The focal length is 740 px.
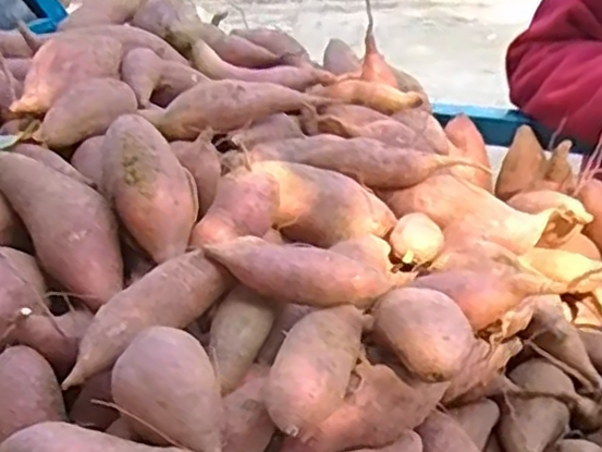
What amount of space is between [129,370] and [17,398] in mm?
83

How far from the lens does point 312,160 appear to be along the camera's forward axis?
0.722 m

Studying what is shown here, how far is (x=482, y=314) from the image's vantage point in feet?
1.756

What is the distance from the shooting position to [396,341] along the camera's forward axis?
18.84 inches

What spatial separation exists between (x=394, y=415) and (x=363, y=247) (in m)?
0.175

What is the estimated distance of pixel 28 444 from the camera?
40.7cm

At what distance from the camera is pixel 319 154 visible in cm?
73.0

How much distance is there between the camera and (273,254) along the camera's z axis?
50.6 cm

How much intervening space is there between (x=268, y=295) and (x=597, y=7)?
689 millimetres

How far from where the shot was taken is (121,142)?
1.910 ft

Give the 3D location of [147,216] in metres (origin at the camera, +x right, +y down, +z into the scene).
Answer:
(-0.119, -0.007, 0.561)

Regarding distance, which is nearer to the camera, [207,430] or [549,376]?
[207,430]

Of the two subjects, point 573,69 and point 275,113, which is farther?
point 573,69

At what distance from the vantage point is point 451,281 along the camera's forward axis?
0.537 meters

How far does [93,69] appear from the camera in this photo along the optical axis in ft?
2.394

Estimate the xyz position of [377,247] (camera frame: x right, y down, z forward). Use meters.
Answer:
(0.061, 0.020, 0.630)

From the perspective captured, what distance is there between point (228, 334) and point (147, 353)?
0.075m

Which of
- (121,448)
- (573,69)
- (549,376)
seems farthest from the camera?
(573,69)

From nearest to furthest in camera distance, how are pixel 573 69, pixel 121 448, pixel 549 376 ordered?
pixel 121 448 → pixel 549 376 → pixel 573 69

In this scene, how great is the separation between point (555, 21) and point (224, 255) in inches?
26.43

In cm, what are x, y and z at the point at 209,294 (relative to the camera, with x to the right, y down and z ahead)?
(-6.6, 4.9, 51.9)

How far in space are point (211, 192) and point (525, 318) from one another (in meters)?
0.266
